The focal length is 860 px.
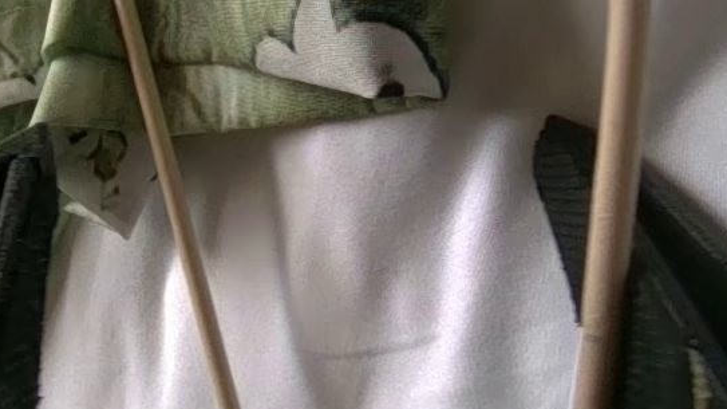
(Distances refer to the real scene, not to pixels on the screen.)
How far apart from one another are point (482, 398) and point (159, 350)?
9.7cm

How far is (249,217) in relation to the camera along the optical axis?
6.79 inches

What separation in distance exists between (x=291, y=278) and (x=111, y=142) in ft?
0.165

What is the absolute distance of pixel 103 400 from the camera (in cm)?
22.8

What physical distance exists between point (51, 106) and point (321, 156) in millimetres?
61

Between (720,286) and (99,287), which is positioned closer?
(720,286)

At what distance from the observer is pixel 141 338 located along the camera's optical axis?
211 millimetres

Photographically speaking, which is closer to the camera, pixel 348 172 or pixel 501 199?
pixel 501 199

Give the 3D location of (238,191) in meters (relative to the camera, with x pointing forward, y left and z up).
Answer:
(0.173, 0.025, 0.003)

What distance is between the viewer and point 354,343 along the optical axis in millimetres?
157

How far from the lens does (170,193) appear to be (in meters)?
0.172

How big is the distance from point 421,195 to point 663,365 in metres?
0.055

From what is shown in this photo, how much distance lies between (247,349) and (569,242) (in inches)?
3.52

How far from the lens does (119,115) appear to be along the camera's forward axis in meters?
0.175

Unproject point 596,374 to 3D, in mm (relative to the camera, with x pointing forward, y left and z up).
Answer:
(101, -25, -19)

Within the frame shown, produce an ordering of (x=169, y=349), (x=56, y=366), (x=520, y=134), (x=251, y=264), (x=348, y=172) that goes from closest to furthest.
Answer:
(x=520, y=134)
(x=348, y=172)
(x=251, y=264)
(x=169, y=349)
(x=56, y=366)

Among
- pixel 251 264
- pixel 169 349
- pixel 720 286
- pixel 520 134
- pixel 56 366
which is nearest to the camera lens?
pixel 720 286

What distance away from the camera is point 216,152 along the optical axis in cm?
17.6

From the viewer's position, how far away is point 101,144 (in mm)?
181

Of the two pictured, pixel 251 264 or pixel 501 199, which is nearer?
pixel 501 199

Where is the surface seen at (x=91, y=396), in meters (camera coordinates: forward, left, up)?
(0.232, 0.075, -0.053)

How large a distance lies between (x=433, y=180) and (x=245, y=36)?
0.041 meters

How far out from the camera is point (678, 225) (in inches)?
3.91
